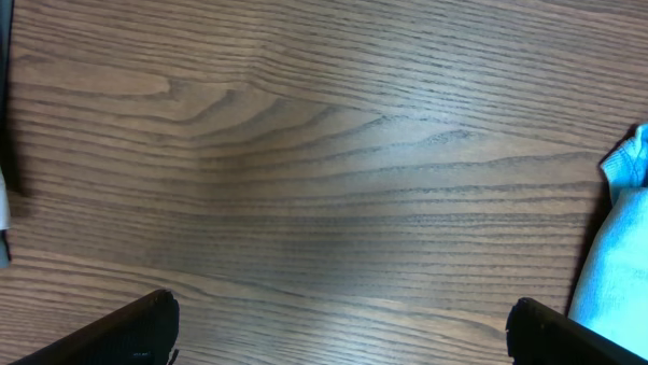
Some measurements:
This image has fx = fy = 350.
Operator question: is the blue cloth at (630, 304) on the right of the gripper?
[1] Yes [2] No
[1]
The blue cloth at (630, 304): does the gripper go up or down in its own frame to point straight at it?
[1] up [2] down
[2]
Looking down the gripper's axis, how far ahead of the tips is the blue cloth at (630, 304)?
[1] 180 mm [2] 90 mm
[2]
